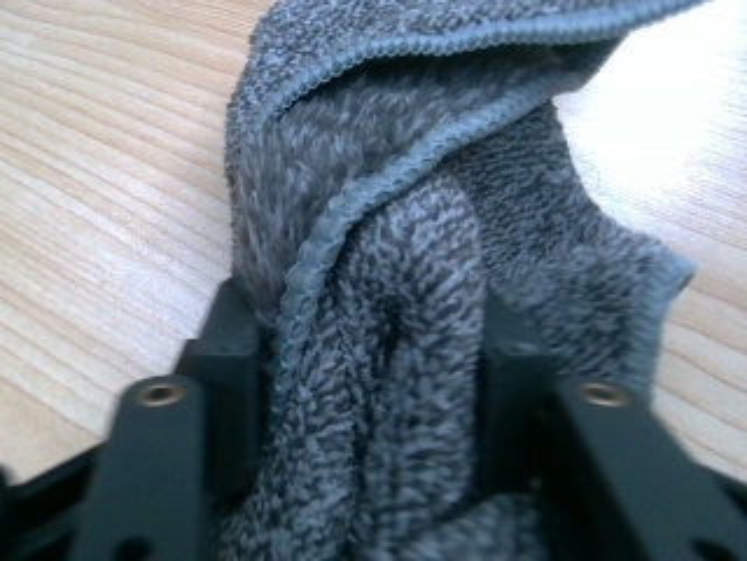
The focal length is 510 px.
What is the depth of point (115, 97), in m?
0.160
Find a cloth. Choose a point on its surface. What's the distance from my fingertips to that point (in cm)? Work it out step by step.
Where the fingertips would meet: pixel (347, 309), depth ≈ 11.2 cm
Cloth: pixel (374, 351), depth ≈ 7.8 cm
Ahead = object depth - fingertip depth = 7.8 - 11.2 = -3.4 cm
Right of the fingertips ≈ 0.2 cm
Down from the fingertips ≈ 0.4 cm
Total distance = √(ahead² + right² + down²) = √((-3.4)² + 0.2² + 0.4²) = 3.4 cm
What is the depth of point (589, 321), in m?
0.092
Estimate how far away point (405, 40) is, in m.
0.082
